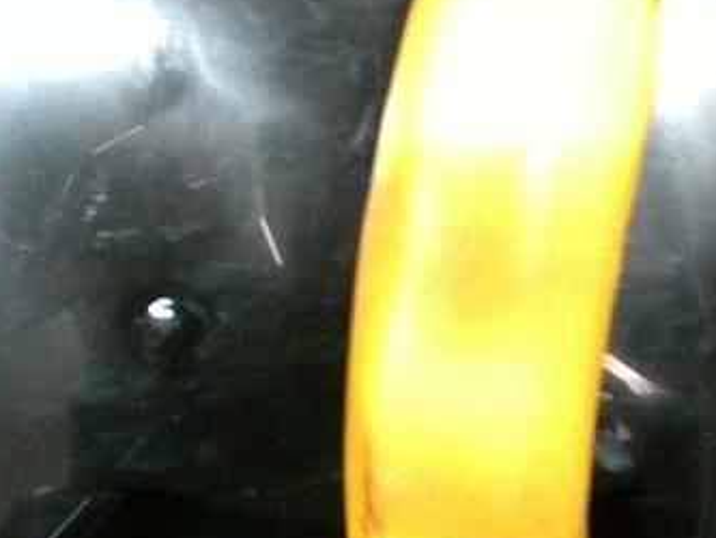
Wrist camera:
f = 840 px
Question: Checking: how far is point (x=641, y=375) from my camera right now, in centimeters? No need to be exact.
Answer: I'd say 14cm.

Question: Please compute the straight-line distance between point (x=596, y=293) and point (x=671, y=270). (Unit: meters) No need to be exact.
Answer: I get 0.04m.

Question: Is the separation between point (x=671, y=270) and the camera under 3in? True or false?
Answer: False.

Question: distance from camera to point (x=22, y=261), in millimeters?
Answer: 148mm or so.

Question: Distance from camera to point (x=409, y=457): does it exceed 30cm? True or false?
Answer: False.

